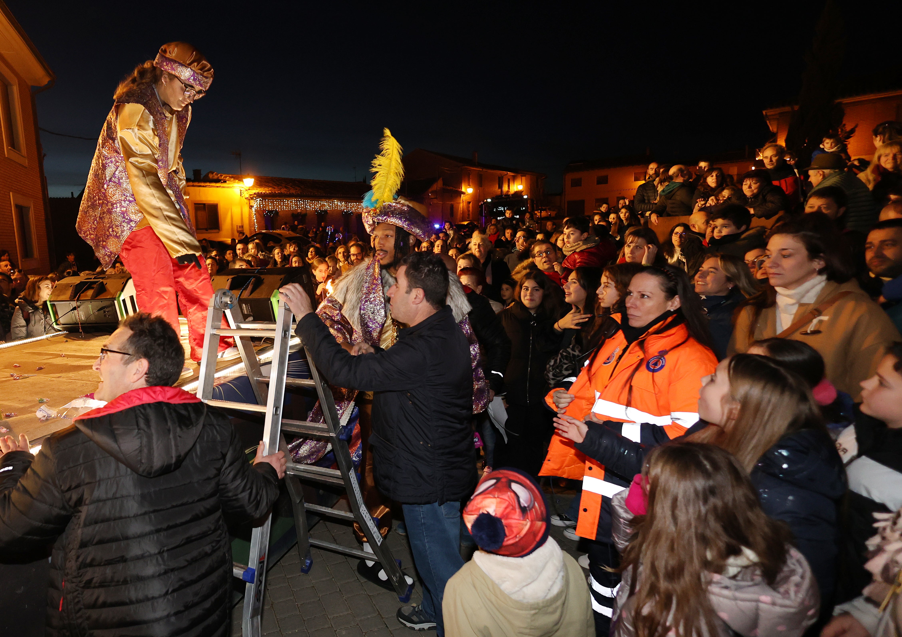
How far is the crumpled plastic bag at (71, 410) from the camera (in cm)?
271.3
